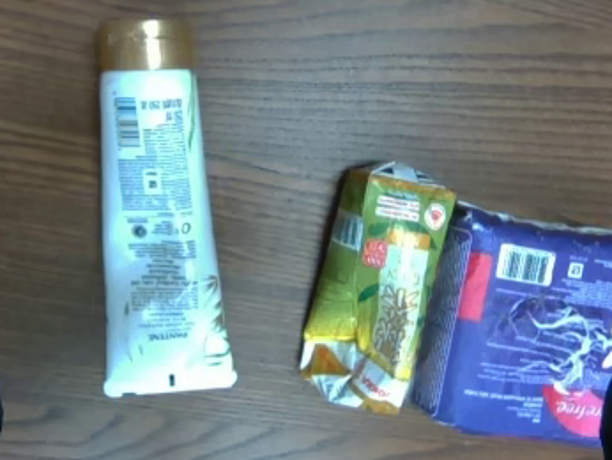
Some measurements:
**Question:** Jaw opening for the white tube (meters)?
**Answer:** ~0.057 metres

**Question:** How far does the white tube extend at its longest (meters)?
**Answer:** ~0.209 metres

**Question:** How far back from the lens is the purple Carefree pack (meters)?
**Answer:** ~0.316 metres

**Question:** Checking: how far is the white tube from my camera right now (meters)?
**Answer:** ~0.325 metres

